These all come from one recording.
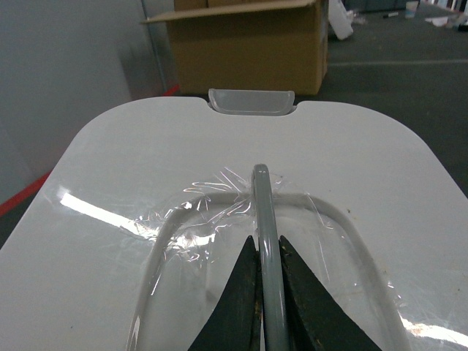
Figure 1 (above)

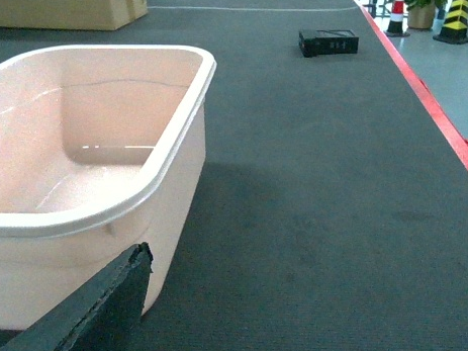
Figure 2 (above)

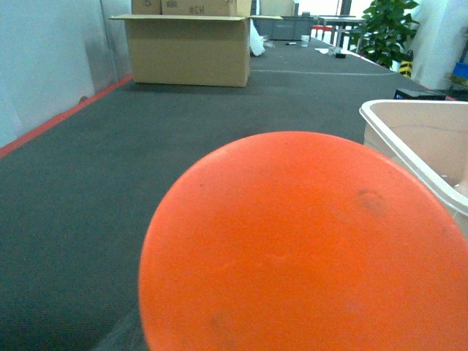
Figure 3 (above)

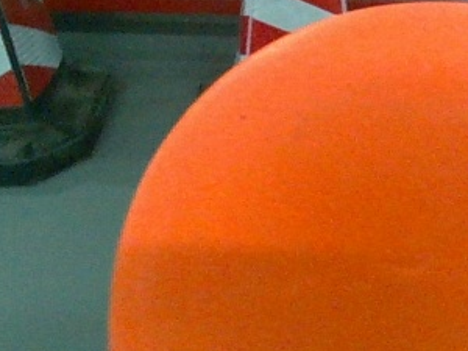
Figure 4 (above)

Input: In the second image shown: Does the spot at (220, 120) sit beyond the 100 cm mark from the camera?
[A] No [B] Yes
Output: [A]
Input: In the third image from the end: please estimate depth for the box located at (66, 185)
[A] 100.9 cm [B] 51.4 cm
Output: [B]
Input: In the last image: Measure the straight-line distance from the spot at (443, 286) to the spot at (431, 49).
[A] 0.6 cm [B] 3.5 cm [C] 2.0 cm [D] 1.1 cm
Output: [B]
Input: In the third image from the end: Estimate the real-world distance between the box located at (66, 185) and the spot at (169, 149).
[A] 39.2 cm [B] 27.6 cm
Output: [B]
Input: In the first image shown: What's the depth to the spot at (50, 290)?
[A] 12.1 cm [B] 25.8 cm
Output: [A]
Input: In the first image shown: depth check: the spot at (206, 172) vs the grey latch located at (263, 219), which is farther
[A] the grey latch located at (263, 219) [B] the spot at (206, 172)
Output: [B]
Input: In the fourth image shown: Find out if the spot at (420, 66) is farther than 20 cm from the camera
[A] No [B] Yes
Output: [A]
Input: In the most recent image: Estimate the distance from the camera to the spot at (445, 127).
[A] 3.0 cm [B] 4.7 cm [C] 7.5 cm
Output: [C]
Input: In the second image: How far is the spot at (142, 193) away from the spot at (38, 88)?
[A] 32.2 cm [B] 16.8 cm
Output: [A]
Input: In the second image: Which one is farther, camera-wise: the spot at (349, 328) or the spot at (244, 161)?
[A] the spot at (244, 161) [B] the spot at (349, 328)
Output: [A]
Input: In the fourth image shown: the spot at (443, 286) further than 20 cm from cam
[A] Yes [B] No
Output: [B]
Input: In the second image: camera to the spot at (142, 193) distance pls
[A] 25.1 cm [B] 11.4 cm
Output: [A]
